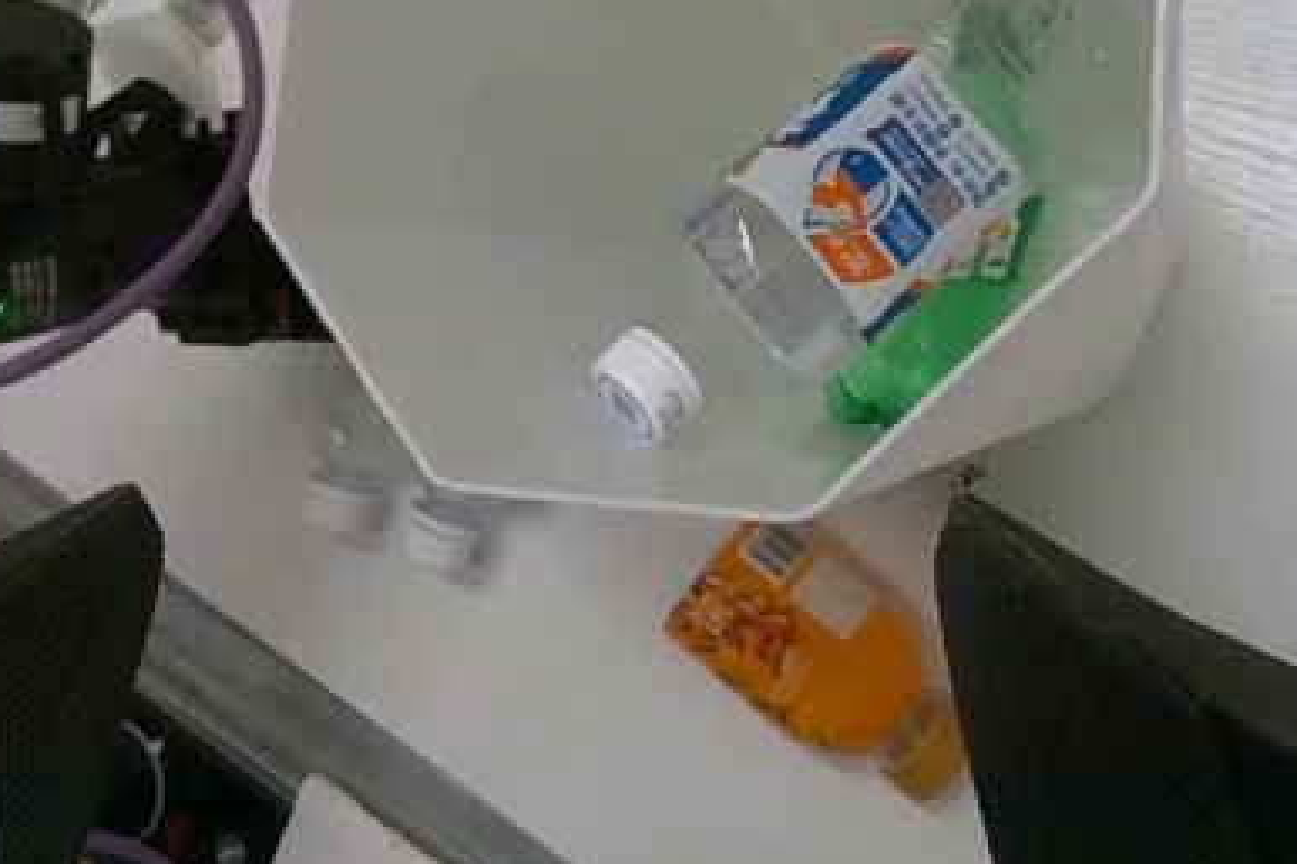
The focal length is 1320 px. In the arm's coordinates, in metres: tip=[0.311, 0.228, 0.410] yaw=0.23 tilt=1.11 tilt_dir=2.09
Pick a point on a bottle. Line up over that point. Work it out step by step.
Bottle: pixel (787, 620)
Where the gripper would land: (1105, 541)
Error right in the picture ≈ -0.100 m
Error up in the picture ≈ -0.029 m
Picture right, in the arm's axes = (cos(yaw), sin(yaw)) = (cos(0.23), sin(0.23)) = (0.974, 0.228)
Picture up, in the arm's axes = (-sin(yaw), cos(yaw)) = (-0.228, 0.974)
Move = error right × picture right + error up × picture up = -0.100 × (0.974, 0.228) + (-0.029) × (-0.228, 0.974) = (-0.091, -0.051) m
New position = tip + move = (0.311, 0.228) + (-0.091, -0.051) = (0.220, 0.177) m
Length of the move = √((-0.091)² + (-0.051)²) = 0.104 m
Lined up already (within 0.02 m)? 0.104 ≥ 0.02, so no
